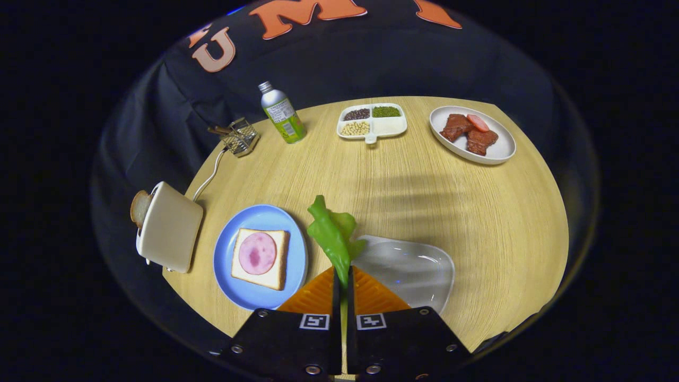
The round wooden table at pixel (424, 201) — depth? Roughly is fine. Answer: I'd say 24 centimeters.
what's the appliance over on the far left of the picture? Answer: it's a toaster with a slice of bread sticking out.
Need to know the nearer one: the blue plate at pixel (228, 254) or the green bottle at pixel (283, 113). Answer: The blue plate, it seems.
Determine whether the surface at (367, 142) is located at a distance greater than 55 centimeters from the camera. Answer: No.
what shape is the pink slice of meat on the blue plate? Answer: the pink slice is round.
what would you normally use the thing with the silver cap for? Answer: holding a drink or other liquid
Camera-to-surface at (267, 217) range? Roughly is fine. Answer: It's roughly 28 centimeters from the lens.
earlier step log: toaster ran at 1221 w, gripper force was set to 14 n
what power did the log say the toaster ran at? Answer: 1221 w
